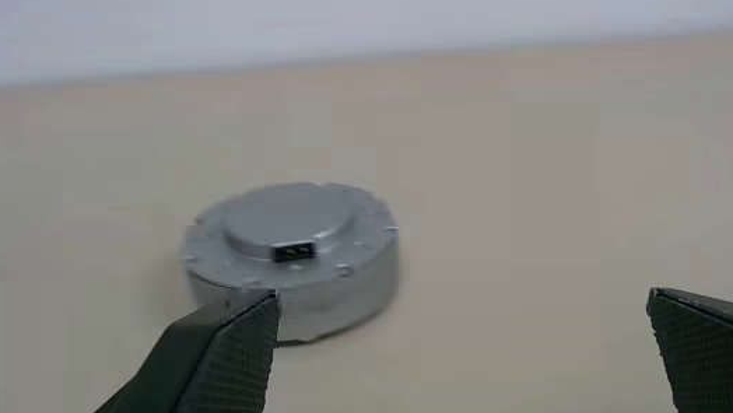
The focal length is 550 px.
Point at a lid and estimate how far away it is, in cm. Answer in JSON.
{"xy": [291, 220], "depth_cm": 21.9}
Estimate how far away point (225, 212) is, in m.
0.227
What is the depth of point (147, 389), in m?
0.063
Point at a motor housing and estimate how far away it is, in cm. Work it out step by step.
Pixel: (297, 305)
Endpoints: (183, 263), (399, 263)
Size in the image = 399 − 183 = 216 px
Real size ≈ 8.3 cm
Distance = focal length × real size / size in the image = 550 × 8.3 / 216 = 21.1 cm
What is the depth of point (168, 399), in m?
0.062
